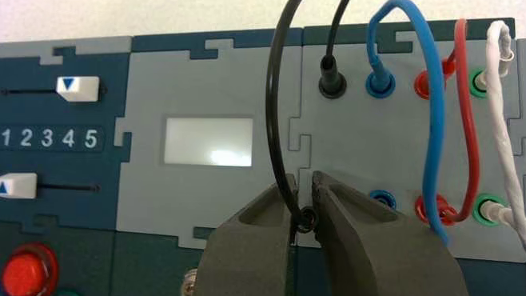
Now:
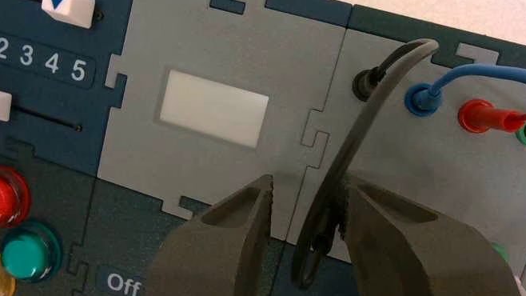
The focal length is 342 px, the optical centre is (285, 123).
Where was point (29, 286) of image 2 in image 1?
out of view
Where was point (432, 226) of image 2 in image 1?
on the gripper
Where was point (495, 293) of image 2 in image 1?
on the gripper
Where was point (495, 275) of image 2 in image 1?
on the gripper
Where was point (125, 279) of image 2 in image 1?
out of view
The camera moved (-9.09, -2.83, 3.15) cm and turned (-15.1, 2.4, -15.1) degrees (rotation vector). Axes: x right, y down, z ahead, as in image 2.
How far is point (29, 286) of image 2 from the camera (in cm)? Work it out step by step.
Same point in image 1: out of view, so can't triangulate
Depth by eye ≈ 17.3 cm
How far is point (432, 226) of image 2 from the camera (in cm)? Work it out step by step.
Same point in image 1: it moves with the camera, so can't triangulate
Depth by eye ≈ 8.6 cm
